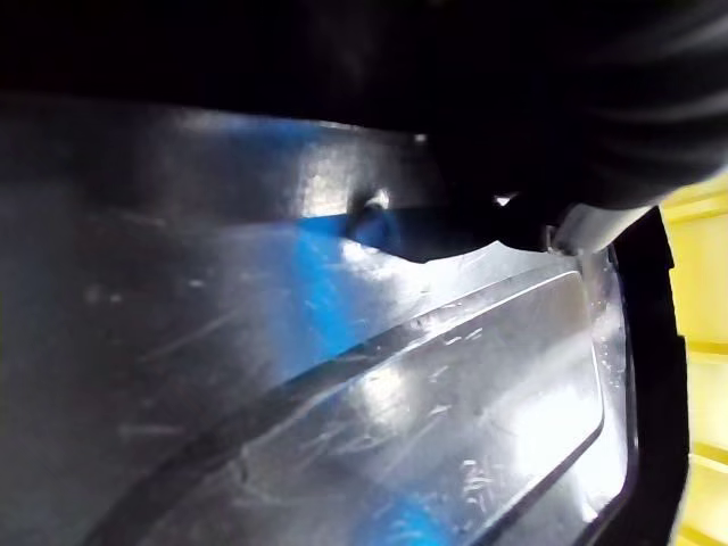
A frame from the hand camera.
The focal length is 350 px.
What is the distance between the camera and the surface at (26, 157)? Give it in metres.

0.04 m from the camera.

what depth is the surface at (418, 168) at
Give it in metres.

0.08 m, roughly.

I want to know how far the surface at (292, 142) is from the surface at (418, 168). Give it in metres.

Roughly 0.03 m.

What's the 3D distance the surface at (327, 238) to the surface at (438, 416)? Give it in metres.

Close to 0.05 m.

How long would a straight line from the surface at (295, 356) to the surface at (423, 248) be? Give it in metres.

That's roughly 0.04 m.

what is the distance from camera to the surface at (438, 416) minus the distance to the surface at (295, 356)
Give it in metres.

0.02 m.

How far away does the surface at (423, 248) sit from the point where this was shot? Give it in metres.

Approximately 0.08 m.

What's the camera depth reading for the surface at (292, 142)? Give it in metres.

Its depth is about 0.06 m.

